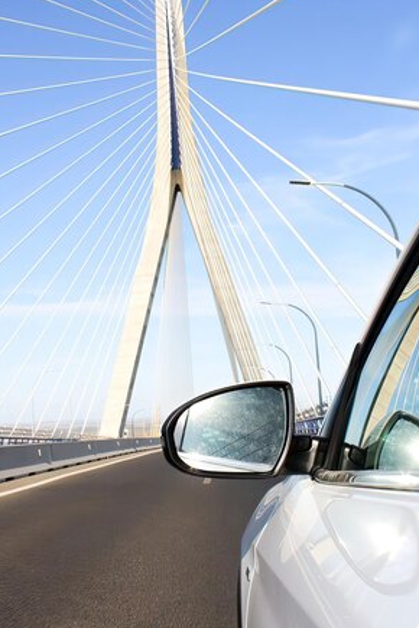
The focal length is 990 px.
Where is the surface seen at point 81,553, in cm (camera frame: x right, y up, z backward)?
(-110, -206, -854)

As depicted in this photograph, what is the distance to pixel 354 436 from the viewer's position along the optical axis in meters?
2.67

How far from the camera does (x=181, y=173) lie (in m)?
39.8

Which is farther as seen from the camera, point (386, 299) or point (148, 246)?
point (148, 246)

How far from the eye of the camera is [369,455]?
7.96 feet

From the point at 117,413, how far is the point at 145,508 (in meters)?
28.8

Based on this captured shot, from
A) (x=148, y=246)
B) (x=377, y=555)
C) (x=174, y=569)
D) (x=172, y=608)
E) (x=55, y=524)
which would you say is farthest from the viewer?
(x=148, y=246)

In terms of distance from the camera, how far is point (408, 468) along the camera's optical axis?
203cm

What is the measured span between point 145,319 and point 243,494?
24723 mm

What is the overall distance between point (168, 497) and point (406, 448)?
13.3 meters

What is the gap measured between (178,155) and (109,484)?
2354 cm

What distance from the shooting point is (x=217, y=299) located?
126ft

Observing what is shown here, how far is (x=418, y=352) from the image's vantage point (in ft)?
7.43

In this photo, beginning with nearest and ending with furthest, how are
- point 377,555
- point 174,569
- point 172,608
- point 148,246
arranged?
point 377,555, point 172,608, point 174,569, point 148,246

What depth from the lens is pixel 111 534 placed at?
395 inches

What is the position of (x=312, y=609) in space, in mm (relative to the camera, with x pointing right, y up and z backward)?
(170, -487, -1649)

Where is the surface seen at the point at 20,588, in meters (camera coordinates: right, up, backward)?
(-1.27, -1.85, -6.69)

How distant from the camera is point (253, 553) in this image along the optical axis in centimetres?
286

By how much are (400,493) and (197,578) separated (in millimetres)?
5951

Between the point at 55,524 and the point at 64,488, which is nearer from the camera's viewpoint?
the point at 55,524

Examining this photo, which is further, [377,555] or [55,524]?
[55,524]

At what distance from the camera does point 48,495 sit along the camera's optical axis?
15.3 meters

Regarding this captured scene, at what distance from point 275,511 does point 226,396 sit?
1.31 ft
